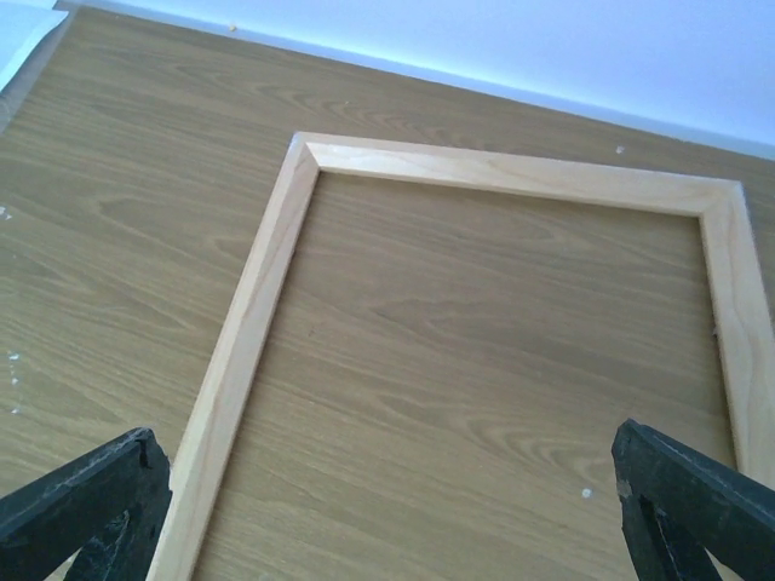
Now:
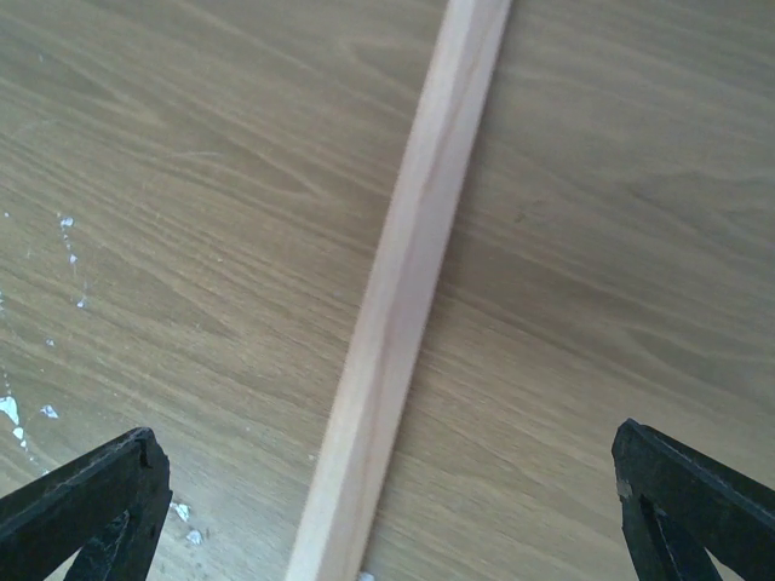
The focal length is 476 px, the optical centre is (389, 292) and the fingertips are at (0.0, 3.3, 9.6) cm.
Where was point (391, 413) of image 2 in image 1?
[219, 456]
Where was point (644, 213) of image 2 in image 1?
[385, 325]
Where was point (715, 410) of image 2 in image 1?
[430, 440]
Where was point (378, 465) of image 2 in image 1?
[208, 492]
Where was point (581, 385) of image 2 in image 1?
[348, 432]
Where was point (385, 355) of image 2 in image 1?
[216, 418]
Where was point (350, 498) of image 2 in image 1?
[184, 513]
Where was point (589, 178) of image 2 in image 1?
[353, 307]
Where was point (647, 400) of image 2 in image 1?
[389, 437]
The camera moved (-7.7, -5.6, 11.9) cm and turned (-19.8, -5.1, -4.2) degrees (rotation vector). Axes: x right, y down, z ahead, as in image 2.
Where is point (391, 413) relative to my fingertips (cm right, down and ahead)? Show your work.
In image 1: (219, 456)
Lens distortion: small
With the camera's turn undone = (219, 456) rotated by (19.8, 5.1, 4.2) degrees = (268, 273)
Shift in y = 273 - 413 = -140 px
Pixels from centre = 273 - 292 = -19 px
Depth = (focal length · move down - pixels from centre · move ahead) / shift = (476 · (-5.6) - (-19) · 11.9) / (-140) = (-2665.6 - (-226.1)) / (-140) = -2439.5 / (-140) = 17.4 cm
Right of the camera = (x - centre x) · depth / focal length = (391 - 389) · 17.4 / 476 = 0.1 cm
Down from the camera = (y - centre y) · depth / focal length = (413 - 292) · 17.4 / 476 = 4.4 cm
From the fingertips = (right, down, depth) - fingertips = (0.1, 4.4, 17.4) - (0.0, 3.3, 9.6) = (0.1, 1.1, 7.8) cm
Between the fingers? no
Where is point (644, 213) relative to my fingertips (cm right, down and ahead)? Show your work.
In image 1: (385, 325)
Lens distortion: small
With the camera's turn undone = (385, 325) rotated by (19.8, 5.1, 4.2) degrees = (432, 158)
Shift in x = 432 - 644 = -212 px
Pixels from centre = 432 - 389 = 43 px
Depth = (focal length · move right - pixels from centre · move ahead) / shift = (476 · (-7.7) - 43 · 11.9) / (-212) = (-3665.2 - 511.7) / (-212) = -4176.9 / (-212) = 19.7 cm
Right of the camera = (x - centre x) · depth / focal length = (644 - 389) · 19.7 / 476 = 10.6 cm
Down from the camera = (y - centre y) · depth / focal length = (213 - 292) · 19.7 / 476 = -3.3 cm
From the fingertips = (right, down, depth) - fingertips = (10.6, -3.3, 19.7) - (0.0, 3.3, 9.6) = (10.6, -6.6, 10.1) cm
Between the fingers? no
